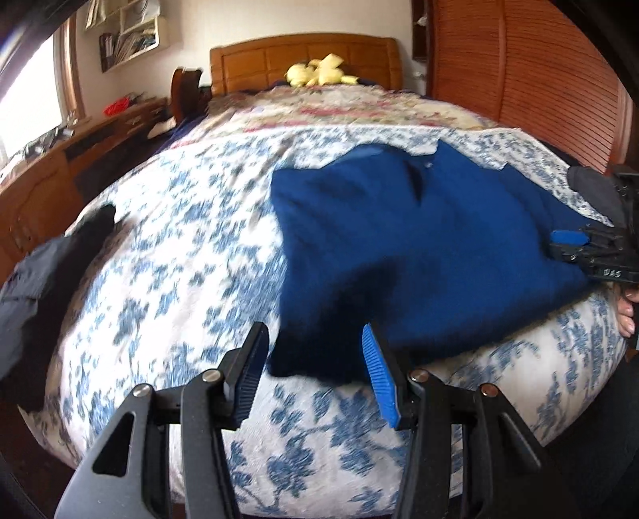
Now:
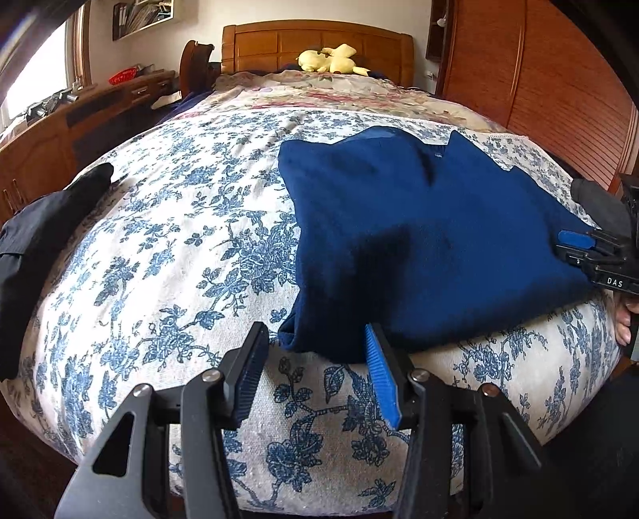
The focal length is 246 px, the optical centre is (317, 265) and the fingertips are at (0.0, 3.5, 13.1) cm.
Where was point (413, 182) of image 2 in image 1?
[399, 201]
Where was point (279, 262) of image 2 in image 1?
[273, 298]
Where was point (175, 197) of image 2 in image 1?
[177, 235]
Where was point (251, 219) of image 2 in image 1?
[247, 255]
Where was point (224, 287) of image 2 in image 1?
[225, 324]
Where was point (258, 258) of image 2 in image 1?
[254, 294]
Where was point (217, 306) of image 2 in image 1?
[220, 341]
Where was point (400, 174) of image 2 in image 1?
[388, 192]
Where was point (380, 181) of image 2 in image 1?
[370, 203]
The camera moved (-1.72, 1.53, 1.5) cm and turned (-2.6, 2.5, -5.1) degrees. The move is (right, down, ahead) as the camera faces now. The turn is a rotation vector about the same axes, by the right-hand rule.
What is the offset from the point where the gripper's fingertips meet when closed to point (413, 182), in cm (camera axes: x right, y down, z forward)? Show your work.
Match in image 1: (399, 201)
Lens distortion: too large to triangulate
Depth ≈ 25.3 cm
Right of the camera ≈ 10.9 cm
Down from the camera ≈ -9.4 cm
Offset = (right, down, depth) - fingertips = (10.9, -9.4, 25.3) - (0.0, 3.5, 13.1) = (10.9, -12.9, 12.2) cm
Would the fingertips close on that exact spot? no
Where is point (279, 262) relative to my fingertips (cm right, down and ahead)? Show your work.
Match in image 1: (273, 298)
Lens distortion: small
Without the rotation = (273, 298) rotated by (2.6, -2.5, 5.1) degrees = (260, 282)
Disparity in y = 282 - 262 = 20 px
Pixels from centre = 282 - 265 = 17 px
Depth = (focal length · move down - pixels from centre · move ahead) / disparity = (246 · 1.53 - 17 · 1.5) / 20 = (376.38 - 25.5) / 20 = 350.88 / 20 = 17.5 cm
Right of the camera = (x - centre x) · depth / focal length = (279 - 317) · 17.5 / 246 = -2.7 cm
Down from the camera = (y - centre y) · depth / focal length = (262 - 265) · 17.5 / 246 = -0.2 cm
Offset = (right, down, depth) - fingertips = (-2.7, -0.2, 17.5) - (0.0, 3.5, 13.1) = (-2.7, -3.7, 4.4) cm
Would the fingertips close on that exact spot? no
